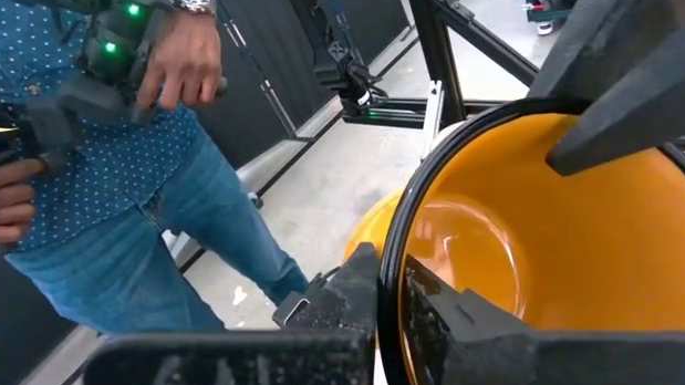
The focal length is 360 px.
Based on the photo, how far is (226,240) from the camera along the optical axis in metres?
0.81

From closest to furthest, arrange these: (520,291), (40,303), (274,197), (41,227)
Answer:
(520,291) → (41,227) → (40,303) → (274,197)

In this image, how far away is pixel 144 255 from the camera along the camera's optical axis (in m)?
0.65

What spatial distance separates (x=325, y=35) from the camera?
0.70 metres

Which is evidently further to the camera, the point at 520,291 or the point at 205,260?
the point at 205,260

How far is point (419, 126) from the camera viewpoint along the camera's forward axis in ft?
2.39

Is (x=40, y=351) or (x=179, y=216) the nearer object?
(x=179, y=216)

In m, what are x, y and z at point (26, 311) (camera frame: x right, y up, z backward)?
(-1.491, -0.560, -1.682)

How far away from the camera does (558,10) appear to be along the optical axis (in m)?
2.34

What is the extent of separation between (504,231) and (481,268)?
18 millimetres

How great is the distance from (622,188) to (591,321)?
2.03 inches

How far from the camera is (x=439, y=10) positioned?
0.51m

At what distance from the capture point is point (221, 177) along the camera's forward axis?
2.505 feet

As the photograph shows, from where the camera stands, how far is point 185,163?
0.69 m

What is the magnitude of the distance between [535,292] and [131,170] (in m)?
0.64

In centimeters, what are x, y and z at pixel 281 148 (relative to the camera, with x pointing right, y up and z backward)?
(-48.1, 34.5, -284.8)

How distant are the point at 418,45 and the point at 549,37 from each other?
3.699 ft

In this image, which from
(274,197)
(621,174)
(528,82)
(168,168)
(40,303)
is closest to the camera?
(621,174)

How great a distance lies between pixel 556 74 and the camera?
107 millimetres

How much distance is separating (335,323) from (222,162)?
2.508 ft

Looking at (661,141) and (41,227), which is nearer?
(661,141)

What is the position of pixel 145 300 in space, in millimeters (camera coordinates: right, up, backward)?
(-361, -198, -654)

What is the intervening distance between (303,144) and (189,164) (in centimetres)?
208.2
